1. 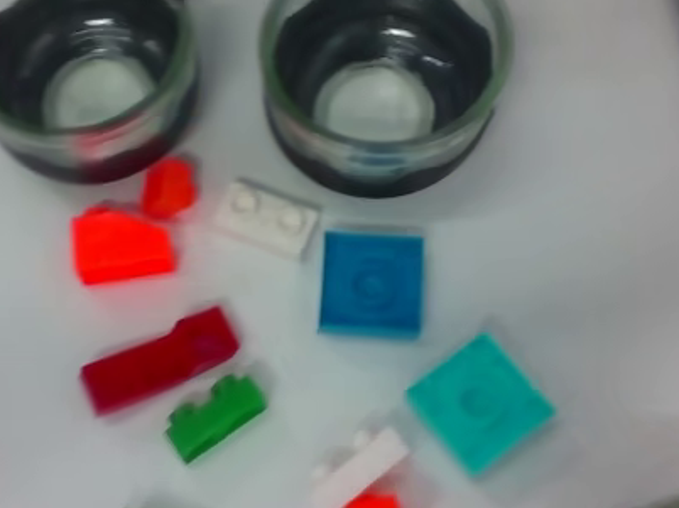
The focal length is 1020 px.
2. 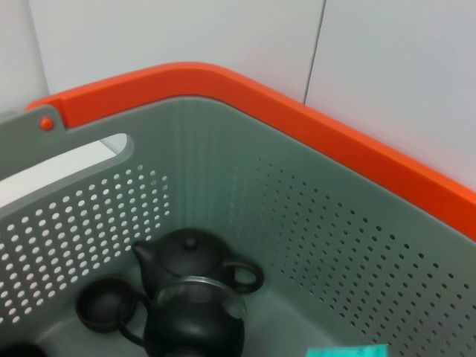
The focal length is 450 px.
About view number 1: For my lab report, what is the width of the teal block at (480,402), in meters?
approximately 0.033m
